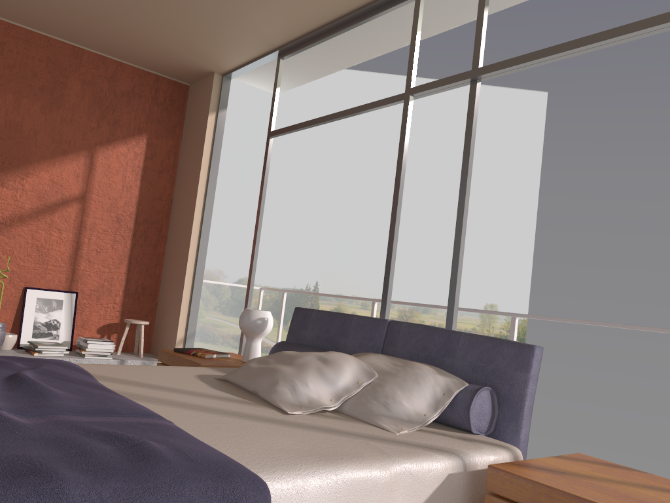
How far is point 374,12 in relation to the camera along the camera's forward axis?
164 inches

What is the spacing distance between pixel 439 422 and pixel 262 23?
11.7 feet

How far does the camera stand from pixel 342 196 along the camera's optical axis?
22.8 meters

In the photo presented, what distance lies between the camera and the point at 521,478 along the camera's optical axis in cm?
172

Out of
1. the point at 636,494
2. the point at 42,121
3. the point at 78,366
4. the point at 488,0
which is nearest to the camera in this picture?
the point at 636,494

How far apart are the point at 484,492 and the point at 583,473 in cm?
32

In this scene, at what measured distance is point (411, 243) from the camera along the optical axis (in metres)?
22.7

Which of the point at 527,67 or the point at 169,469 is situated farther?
the point at 527,67

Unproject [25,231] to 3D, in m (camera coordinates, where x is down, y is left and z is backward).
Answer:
(-0.18, 2.81, -5.28)

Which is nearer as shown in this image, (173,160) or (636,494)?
(636,494)

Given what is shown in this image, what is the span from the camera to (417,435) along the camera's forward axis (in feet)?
6.83

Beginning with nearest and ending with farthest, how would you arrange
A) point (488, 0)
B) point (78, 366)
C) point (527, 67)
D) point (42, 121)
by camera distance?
point (78, 366) < point (527, 67) < point (488, 0) < point (42, 121)

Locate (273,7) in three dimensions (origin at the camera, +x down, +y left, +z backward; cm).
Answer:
(-184, 46, -438)

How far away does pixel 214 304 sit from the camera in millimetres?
22503

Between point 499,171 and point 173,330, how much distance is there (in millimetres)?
19424

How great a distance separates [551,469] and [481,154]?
22.2 m

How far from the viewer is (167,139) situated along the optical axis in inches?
241

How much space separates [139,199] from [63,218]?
2.45ft

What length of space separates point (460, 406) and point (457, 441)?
21cm

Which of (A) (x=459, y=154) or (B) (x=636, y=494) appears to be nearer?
(B) (x=636, y=494)

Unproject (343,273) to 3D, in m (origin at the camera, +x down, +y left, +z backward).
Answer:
(0.85, -0.34, -22.58)

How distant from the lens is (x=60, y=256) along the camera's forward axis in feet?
17.9

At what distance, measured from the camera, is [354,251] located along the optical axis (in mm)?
22643
